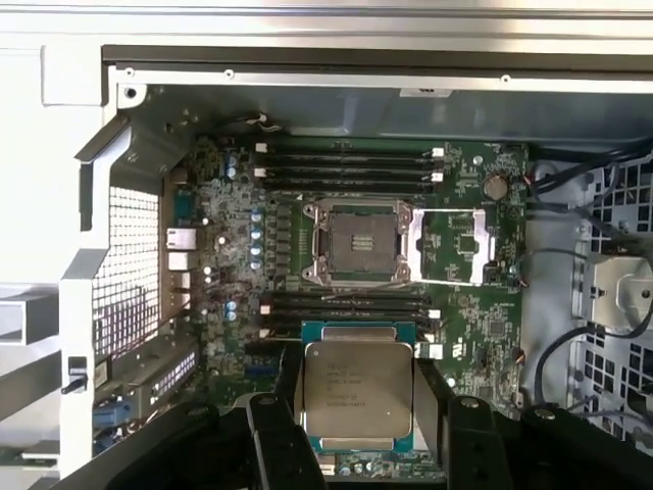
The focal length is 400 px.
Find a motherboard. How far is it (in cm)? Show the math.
Pixel: (322, 229)
Edge pixels: (197, 270), (519, 278)
Size in pixels = √((519 − 197)² + (278 − 270)²) = 322 px
Real size ≈ 28.2 cm
Depth = focal length × real size ÷ size in pixels = 400 × 28.2 ÷ 322 = 35.0 cm
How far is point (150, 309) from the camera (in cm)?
30.6
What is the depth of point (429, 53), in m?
0.197
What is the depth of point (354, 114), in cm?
28.8
